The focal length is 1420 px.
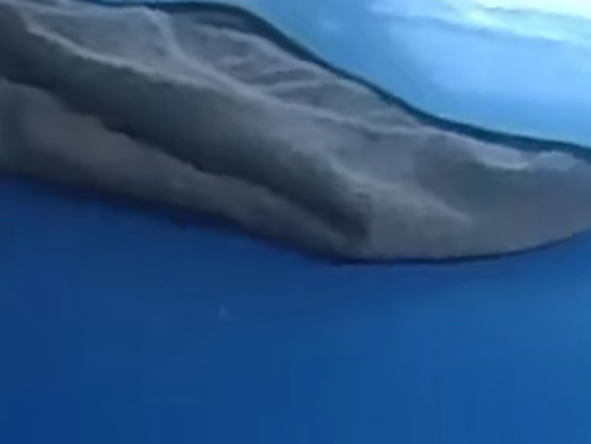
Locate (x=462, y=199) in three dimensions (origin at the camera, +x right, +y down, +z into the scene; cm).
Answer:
(6.1, -0.8, 53.0)

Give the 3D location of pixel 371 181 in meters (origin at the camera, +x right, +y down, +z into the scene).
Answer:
(0.028, -0.015, 0.527)

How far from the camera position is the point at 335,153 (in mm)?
531

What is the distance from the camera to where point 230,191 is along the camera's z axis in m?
0.542

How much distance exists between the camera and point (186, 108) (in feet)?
1.773

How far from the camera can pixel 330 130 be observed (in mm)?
543

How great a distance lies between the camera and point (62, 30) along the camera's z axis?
0.569m

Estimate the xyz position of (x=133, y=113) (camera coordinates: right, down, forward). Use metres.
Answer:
(-0.062, -0.042, 0.546)

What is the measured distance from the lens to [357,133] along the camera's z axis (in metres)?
0.543

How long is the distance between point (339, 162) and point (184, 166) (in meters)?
0.060

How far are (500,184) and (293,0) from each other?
15.43 inches

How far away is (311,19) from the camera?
901mm

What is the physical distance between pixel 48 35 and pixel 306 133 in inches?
4.37

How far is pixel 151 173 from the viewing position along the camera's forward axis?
547 millimetres

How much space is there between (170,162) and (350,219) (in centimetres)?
7.4

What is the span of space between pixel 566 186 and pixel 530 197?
0.016 metres

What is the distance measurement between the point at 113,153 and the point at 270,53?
0.118m

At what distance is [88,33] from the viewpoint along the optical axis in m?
0.579
